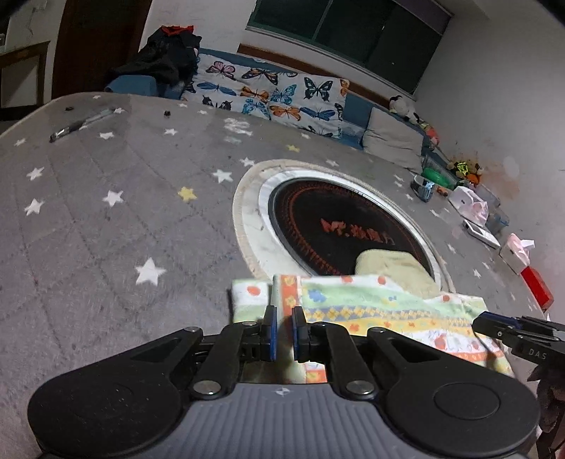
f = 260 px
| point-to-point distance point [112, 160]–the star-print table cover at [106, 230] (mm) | 123 |
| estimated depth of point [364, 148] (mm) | 1906 |
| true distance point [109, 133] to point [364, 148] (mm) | 1951 |
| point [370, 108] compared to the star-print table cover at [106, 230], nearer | star-print table cover at [106, 230] |
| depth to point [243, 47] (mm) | 1691 |
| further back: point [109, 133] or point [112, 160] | point [109, 133] |
